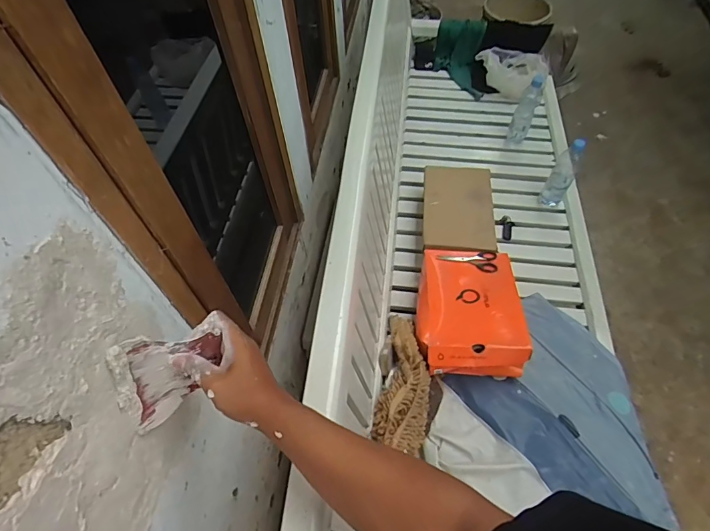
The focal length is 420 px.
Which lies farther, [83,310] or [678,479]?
[678,479]

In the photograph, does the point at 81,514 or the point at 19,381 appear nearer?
the point at 19,381

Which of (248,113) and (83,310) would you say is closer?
(83,310)

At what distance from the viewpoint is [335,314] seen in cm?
62.4

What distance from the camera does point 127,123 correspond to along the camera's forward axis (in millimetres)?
427

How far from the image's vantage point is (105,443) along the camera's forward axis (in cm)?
41.6

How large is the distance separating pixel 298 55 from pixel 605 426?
43.48 inches

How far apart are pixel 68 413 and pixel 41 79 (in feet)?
0.878

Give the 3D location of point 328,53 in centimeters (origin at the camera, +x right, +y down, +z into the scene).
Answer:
(-8.5, -69.9, 140.4)

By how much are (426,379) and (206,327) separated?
561 millimetres

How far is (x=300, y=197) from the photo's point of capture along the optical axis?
1144 mm

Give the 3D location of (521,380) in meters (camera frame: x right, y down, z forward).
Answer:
(0.386, 0.266, 0.965)

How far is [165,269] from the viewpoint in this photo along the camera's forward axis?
19.63 inches

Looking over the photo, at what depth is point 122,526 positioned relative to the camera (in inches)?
17.73

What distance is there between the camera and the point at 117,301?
1.357 feet

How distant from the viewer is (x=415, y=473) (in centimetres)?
39.0

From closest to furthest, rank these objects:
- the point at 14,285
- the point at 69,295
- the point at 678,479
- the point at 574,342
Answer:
the point at 14,285 < the point at 69,295 < the point at 574,342 < the point at 678,479

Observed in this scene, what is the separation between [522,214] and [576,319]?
1.311 feet

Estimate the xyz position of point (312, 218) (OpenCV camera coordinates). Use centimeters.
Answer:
(-12.7, -14.1, 127.8)

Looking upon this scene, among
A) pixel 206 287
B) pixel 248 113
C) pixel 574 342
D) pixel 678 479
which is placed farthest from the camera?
pixel 678 479

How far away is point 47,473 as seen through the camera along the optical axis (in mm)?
350

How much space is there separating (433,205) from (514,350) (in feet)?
1.630

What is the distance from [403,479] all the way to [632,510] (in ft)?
2.425
